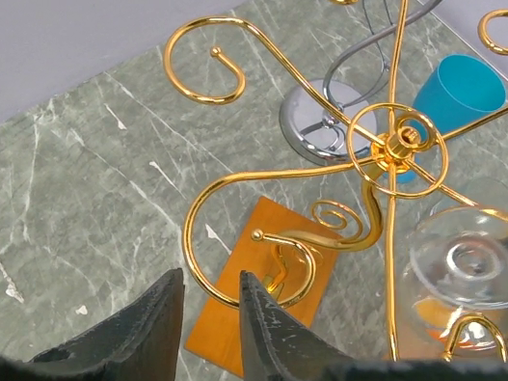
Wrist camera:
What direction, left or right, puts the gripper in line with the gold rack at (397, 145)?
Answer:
right
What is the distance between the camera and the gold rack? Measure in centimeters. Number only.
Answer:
20
